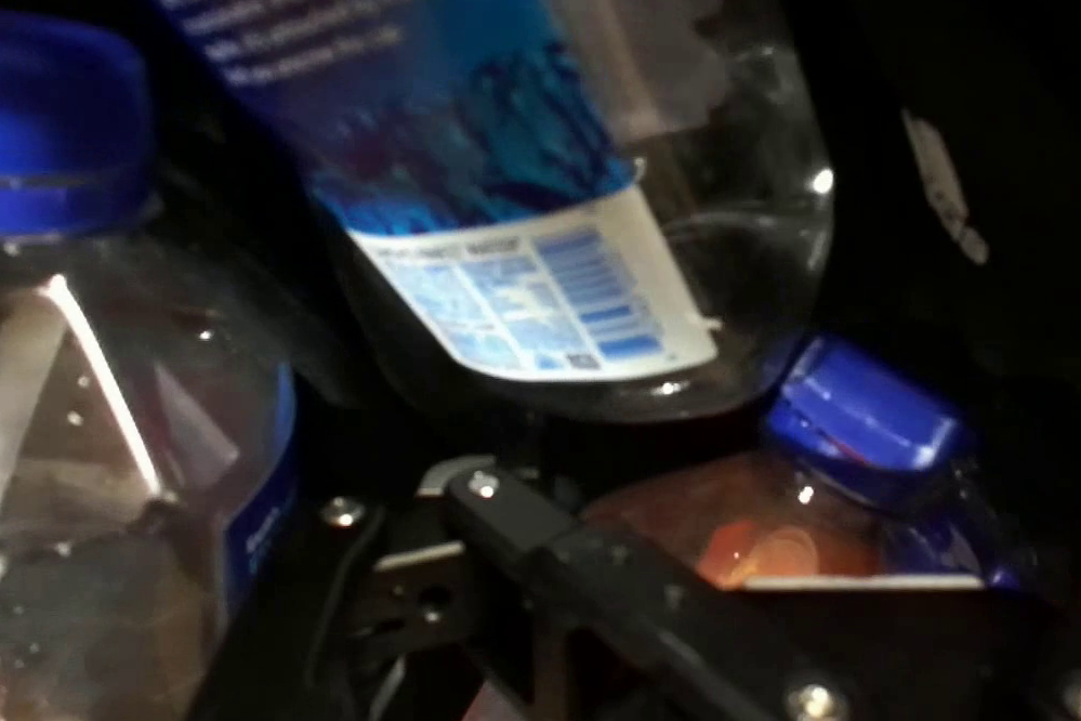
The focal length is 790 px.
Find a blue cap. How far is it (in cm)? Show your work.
Location: (26, 120)
Edges: (43, 16), (43, 241)
Apparent size = 241 - 16 = 225 px
Actual size ≈ 2.7 cm
Distance from the camera = focal length × actual size / apparent size = 790 × 2.7 / 225 = 9.5 cm
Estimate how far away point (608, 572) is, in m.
0.090
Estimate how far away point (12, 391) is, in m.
0.100
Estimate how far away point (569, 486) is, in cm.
15.1
